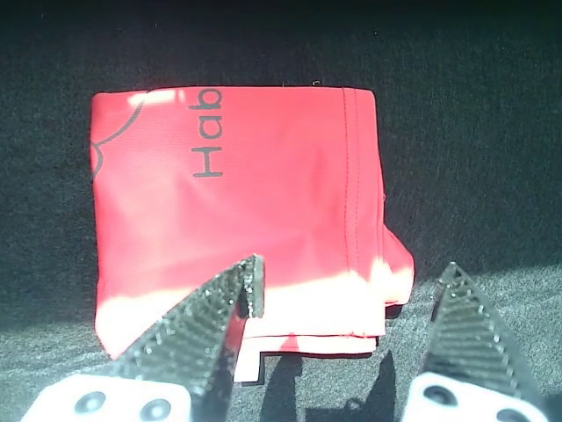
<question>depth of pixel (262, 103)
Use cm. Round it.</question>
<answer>21</answer>
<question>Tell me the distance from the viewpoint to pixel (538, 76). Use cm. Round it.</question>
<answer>29</answer>
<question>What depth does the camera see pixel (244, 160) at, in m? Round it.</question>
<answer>0.21</answer>
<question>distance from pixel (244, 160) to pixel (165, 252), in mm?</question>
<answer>62</answer>
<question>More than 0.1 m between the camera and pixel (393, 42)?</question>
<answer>yep</answer>
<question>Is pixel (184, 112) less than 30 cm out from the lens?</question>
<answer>yep</answer>
